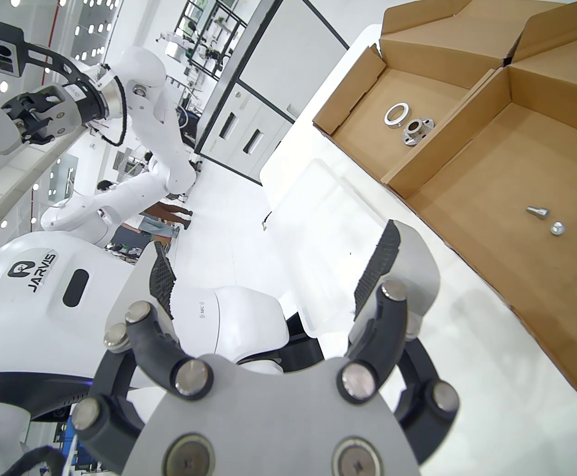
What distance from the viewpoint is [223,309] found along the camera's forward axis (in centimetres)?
50.6

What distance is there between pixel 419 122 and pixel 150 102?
1.568ft

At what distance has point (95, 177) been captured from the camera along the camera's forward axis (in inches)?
194.74

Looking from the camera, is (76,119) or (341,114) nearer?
(76,119)

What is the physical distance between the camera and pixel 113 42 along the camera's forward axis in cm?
382.5

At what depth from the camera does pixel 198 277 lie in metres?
3.100

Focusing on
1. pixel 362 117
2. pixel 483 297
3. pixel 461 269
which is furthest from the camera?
pixel 362 117

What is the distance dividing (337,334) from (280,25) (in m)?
1.003

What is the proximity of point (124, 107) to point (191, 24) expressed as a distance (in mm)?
5221

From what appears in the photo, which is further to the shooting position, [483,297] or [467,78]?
[467,78]

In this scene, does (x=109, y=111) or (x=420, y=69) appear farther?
(x=420, y=69)

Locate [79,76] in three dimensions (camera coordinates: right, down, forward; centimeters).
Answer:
(-30.1, -23.2, 26.9)

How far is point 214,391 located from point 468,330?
1.118 feet

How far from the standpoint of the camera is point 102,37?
3.859m

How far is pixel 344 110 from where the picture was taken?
54.9 centimetres

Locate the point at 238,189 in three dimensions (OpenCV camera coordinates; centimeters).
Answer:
(-73.3, -66.5, 296.6)

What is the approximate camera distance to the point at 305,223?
1.906ft

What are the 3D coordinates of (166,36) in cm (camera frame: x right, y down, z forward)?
(-172.1, -282.9, 272.6)

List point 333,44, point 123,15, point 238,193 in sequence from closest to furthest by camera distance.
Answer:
point 333,44 → point 238,193 → point 123,15

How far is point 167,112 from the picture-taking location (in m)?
0.388

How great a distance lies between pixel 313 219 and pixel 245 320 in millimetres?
290

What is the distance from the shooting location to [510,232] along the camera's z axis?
0.876 ft

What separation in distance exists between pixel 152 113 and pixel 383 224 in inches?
18.27
